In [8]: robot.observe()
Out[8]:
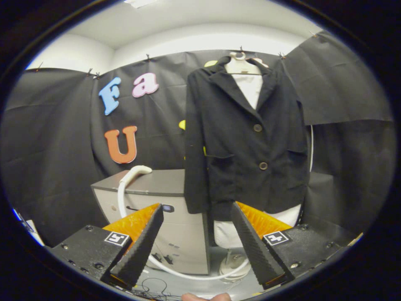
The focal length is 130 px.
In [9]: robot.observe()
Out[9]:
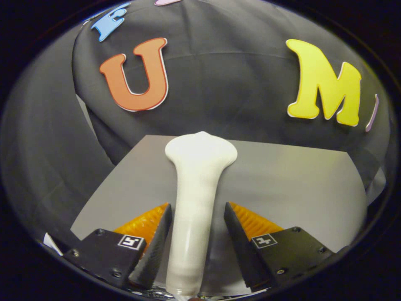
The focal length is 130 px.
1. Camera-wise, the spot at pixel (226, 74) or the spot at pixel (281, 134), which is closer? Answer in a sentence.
Checking the spot at pixel (226, 74) against the spot at pixel (281, 134), the one with less depth is the spot at pixel (226, 74).
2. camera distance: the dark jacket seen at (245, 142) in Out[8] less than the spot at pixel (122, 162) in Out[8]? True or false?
true
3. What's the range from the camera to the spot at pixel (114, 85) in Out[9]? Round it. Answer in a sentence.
From where the picture was taken, the spot at pixel (114, 85) in Out[9] is about 33 centimetres away.
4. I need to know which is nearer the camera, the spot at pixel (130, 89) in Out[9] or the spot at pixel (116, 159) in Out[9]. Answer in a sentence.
Of the spot at pixel (130, 89) in Out[9] and the spot at pixel (116, 159) in Out[9], the camera is closer to the spot at pixel (130, 89) in Out[9].
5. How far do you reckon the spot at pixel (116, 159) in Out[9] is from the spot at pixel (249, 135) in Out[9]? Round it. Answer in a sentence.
The straight-line distance between the spot at pixel (116, 159) in Out[9] and the spot at pixel (249, 135) in Out[9] is 61 centimetres.
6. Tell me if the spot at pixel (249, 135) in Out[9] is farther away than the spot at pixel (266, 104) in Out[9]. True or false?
true
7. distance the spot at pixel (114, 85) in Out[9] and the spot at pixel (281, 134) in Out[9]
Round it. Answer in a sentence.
The straight-line distance between the spot at pixel (114, 85) in Out[9] and the spot at pixel (281, 134) in Out[9] is 60 centimetres.
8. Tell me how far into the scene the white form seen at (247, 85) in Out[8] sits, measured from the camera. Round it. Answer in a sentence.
The range from the camera to the white form seen at (247, 85) in Out[8] is 39 centimetres.
